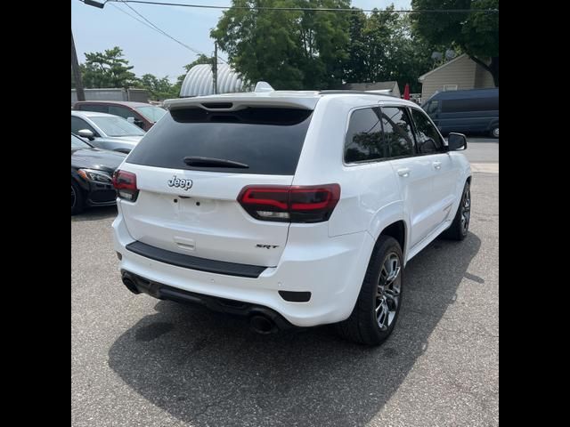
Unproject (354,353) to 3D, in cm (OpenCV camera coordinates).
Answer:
(48, 96, 300)

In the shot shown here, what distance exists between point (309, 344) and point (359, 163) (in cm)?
132

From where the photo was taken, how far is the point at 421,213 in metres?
3.83

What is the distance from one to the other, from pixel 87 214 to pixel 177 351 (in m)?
4.69

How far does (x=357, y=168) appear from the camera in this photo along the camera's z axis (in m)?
2.76

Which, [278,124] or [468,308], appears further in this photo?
[468,308]

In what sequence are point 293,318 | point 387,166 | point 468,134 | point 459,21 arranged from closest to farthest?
point 293,318 < point 387,166 < point 468,134 < point 459,21

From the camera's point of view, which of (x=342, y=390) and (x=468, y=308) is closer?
(x=342, y=390)

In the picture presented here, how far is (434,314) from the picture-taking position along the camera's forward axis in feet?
11.7

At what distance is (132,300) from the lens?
151 inches

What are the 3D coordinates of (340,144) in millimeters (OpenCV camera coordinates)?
(340, -422, 2682)

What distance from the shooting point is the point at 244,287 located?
2.51 metres

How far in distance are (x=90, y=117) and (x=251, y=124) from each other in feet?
26.9

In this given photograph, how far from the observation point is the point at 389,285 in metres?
3.15

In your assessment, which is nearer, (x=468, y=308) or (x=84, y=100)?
(x=468, y=308)

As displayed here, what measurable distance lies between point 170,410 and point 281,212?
49.9 inches

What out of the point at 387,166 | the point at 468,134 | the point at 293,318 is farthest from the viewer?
the point at 468,134

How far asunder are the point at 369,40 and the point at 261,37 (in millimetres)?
16762

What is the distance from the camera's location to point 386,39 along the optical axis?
45.0 metres

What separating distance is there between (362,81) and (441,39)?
16.6 m

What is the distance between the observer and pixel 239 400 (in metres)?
2.52

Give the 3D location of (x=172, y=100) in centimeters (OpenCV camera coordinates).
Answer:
(-79, -79, 307)

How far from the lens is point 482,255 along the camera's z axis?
504 cm
